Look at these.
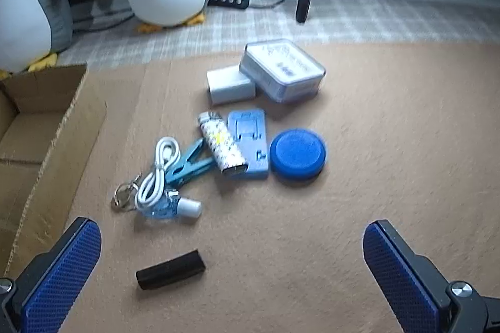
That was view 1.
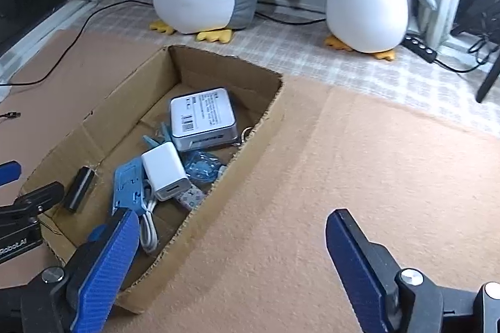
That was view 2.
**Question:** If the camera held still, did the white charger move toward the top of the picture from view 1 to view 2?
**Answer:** no

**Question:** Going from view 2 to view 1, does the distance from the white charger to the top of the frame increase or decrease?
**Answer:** decrease

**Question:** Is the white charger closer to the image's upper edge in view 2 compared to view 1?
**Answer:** no

